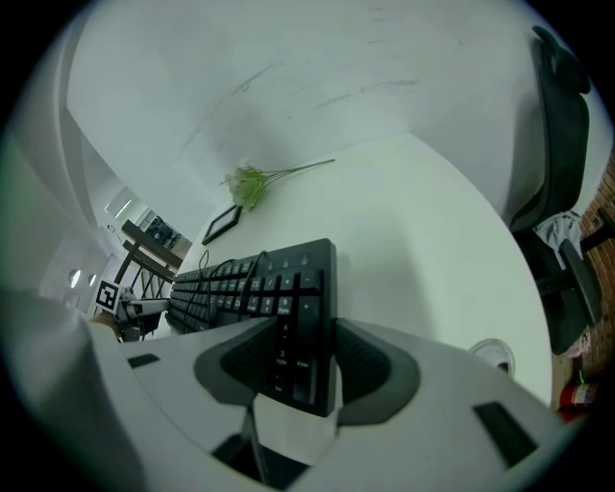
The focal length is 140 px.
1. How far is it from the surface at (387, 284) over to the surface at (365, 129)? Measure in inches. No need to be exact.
Approximately 16 inches.
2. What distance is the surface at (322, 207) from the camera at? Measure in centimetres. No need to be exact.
Approximately 26 centimetres.
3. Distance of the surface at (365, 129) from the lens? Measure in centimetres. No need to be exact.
Approximately 32 centimetres.
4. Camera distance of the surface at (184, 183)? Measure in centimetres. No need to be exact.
Approximately 52 centimetres.
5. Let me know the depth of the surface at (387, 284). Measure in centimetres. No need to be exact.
Approximately 14 centimetres.
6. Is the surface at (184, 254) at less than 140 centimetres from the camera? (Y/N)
N.
